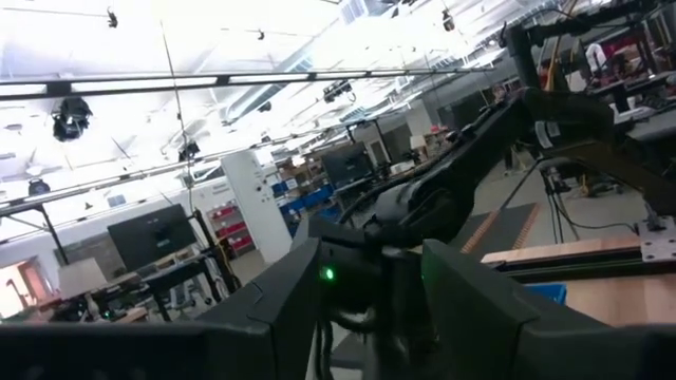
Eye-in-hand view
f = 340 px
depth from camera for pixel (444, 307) 8.6 centimeters or so.
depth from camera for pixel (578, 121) 39.4 centimeters or so.
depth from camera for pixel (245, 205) 487.0 centimeters or so.
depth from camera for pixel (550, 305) 6.4 centimeters or so.
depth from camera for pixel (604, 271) 59.6 centimeters or so.
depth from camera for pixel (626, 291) 52.7 centimeters or so.
